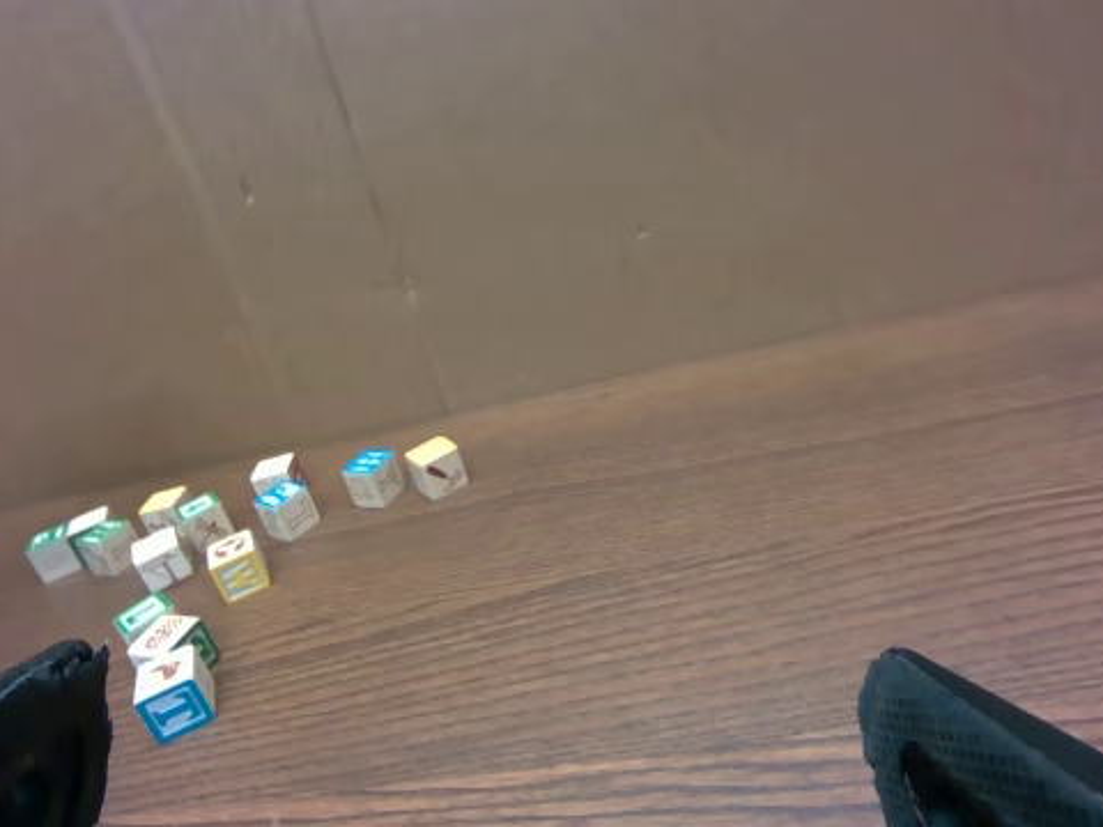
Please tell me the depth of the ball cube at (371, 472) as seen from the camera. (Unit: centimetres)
Around 52.7 centimetres.
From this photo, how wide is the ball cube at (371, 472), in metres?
Around 0.040 metres.
